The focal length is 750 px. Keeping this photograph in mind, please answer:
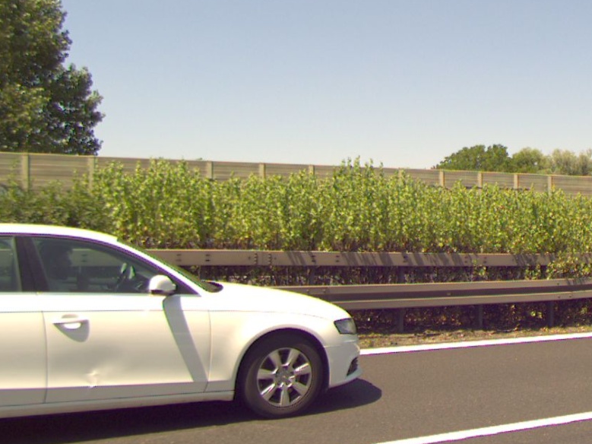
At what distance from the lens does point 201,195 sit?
954cm

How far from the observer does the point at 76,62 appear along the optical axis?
130 feet

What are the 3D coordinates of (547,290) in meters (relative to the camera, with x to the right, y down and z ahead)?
(3.79, 1.01, 10.82)

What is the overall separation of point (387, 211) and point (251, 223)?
6.16 feet

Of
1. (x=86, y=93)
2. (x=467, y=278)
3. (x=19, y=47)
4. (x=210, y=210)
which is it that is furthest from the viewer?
(x=86, y=93)

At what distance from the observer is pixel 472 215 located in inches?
427

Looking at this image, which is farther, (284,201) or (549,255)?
(549,255)

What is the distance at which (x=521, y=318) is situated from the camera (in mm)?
11200

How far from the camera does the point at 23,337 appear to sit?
228 inches

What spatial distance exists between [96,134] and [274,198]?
104ft

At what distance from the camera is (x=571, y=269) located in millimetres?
11297

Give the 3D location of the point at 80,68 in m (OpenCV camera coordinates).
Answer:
(-10.12, -7.20, 39.40)

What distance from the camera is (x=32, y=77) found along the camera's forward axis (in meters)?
37.7

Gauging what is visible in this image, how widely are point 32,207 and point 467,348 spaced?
17.0 feet

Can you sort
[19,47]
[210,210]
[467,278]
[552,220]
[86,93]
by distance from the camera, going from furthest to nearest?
[86,93] → [19,47] → [552,220] → [467,278] → [210,210]

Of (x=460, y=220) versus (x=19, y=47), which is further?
(x=19, y=47)

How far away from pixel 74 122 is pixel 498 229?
108 feet

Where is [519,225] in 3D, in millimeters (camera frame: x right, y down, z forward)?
(3428, 58, 11088)

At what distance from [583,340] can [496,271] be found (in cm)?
313

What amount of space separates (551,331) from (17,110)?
30193 mm

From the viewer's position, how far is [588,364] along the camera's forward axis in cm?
739

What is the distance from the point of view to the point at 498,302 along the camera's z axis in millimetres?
11622

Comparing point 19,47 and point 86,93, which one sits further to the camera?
point 86,93
